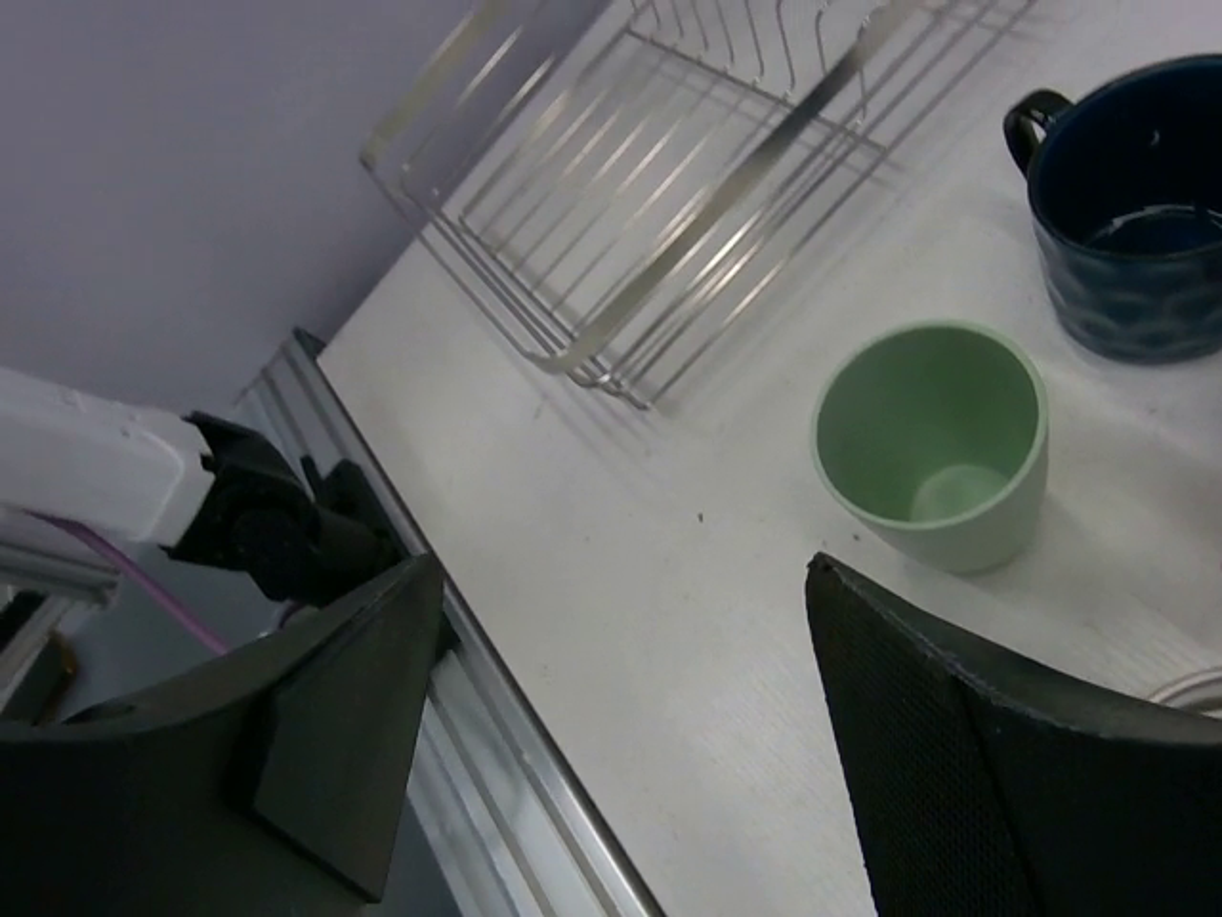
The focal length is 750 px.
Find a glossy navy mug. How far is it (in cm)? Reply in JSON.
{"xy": [1127, 201], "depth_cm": 33.1}
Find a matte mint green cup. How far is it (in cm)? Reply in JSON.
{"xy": [930, 444], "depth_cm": 33.0}
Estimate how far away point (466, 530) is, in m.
0.50
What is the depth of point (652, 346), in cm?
47.3
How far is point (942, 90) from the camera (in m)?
0.43
